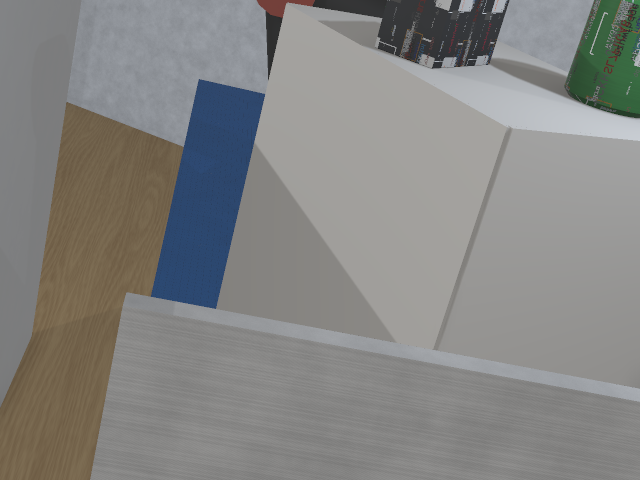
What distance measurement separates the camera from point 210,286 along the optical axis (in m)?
1.466

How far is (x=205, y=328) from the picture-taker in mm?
626

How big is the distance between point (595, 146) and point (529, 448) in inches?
10.60

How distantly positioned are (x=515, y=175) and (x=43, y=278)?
2752 mm

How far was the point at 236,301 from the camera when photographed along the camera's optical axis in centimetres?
113.9

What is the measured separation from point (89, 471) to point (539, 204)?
1.890 m

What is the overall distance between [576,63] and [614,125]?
9.9cm

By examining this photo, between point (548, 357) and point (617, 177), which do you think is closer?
point (617, 177)

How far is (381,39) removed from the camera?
918 millimetres

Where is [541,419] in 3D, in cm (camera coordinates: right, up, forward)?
(15.8, -12.8, 67.2)

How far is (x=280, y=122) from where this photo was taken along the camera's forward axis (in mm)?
1052

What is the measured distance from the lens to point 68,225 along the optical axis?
371.8cm

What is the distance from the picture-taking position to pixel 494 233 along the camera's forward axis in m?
0.785

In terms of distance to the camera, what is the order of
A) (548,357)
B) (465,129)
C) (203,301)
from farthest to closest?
(203,301)
(548,357)
(465,129)

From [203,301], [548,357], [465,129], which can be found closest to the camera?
[465,129]

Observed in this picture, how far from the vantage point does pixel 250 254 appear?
111.0cm

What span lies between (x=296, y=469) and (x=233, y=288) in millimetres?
490

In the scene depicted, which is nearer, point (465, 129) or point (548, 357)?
point (465, 129)

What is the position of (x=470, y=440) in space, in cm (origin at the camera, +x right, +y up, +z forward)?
(10.8, -14.4, 67.6)

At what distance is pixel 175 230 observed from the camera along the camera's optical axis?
5.347 ft

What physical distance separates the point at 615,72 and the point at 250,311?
0.485 meters

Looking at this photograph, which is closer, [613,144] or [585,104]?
[613,144]

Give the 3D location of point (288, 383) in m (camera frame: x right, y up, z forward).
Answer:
(-0.022, -0.098, 0.647)
